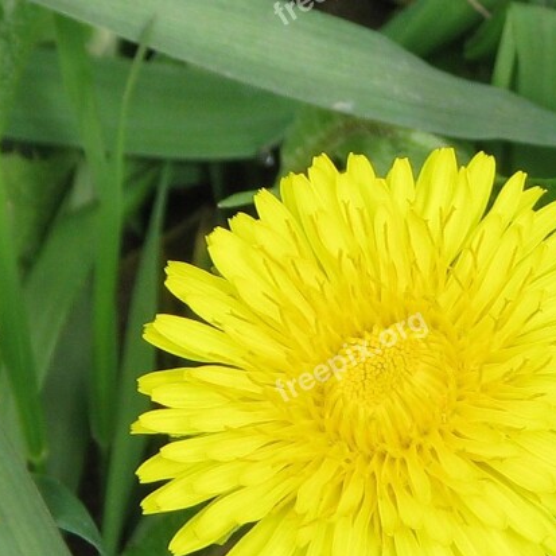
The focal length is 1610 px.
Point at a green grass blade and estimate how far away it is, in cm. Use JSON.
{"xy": [104, 214], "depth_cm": 14.0}
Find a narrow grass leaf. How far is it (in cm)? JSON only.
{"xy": [155, 112], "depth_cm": 15.1}
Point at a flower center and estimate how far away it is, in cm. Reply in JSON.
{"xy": [389, 389], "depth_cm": 11.4}
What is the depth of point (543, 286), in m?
0.116
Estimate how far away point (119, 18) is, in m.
0.137
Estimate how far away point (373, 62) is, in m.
0.139
